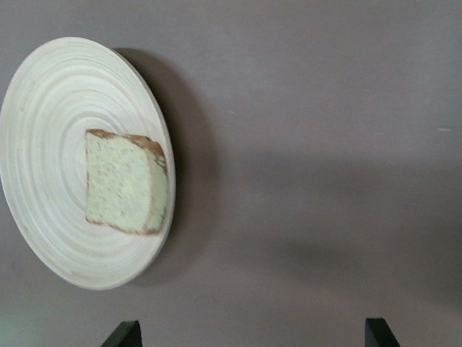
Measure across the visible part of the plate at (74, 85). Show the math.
Actual span ≈ 29.4 cm
Opposite edges: (63, 39), (108, 287)
Span in pixels = √((108 − 63)² + (287 − 39)²) = 252 px
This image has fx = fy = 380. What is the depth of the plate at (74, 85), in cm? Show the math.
Depth = focal length × actual span ÷ span in pixels = 380 × 29.4 ÷ 252 = 44.3 cm
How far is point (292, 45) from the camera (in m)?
0.362
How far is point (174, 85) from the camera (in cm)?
42.7
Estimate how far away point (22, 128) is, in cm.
49.7
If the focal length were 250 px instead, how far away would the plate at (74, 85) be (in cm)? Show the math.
Depth = focal length × actual span ÷ span in pixels = 250 × 29.4 ÷ 252 = 29.2 cm
